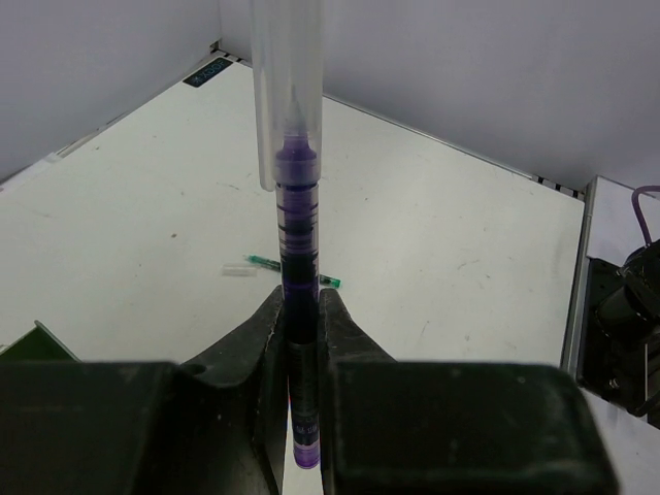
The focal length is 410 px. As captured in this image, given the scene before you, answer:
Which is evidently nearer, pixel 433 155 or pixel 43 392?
pixel 43 392

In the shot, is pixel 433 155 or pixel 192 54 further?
pixel 192 54

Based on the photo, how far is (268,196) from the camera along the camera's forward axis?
567mm

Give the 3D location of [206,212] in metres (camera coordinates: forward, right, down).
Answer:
(0.537, -0.153, -0.051)

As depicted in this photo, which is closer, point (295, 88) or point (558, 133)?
point (295, 88)

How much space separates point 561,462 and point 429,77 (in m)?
0.735

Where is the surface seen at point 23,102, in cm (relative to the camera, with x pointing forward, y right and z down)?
(52.8, -39.4, -19.6)

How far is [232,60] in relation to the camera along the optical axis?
0.771 meters

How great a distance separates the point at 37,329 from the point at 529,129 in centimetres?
71.0

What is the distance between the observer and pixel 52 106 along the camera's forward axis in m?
0.564

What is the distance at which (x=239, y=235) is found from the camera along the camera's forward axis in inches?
20.51

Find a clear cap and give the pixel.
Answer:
[290, 93]

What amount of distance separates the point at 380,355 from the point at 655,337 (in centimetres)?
54.7

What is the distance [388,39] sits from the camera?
2.186 feet

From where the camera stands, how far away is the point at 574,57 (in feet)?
1.864

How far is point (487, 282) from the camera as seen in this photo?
1.714ft

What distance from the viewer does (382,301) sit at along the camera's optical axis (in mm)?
488

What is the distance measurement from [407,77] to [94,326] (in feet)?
1.985
